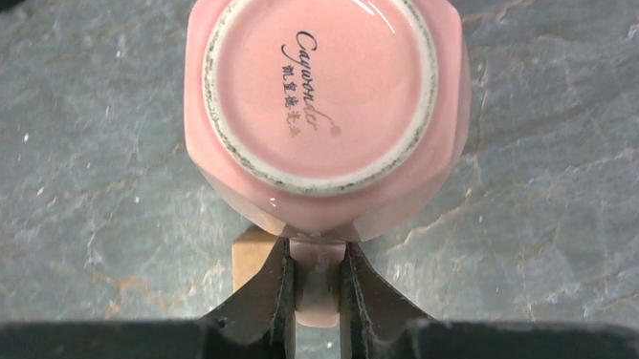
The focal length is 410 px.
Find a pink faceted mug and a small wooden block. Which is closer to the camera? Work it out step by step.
Pink faceted mug: pixel (328, 77), depth ≈ 9.5 cm
Small wooden block: pixel (252, 245), depth ≈ 18.4 cm
Depths: 9.5 < 18.4
Answer: pink faceted mug
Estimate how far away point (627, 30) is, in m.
0.185
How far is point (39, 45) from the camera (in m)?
0.197
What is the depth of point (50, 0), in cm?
19.4
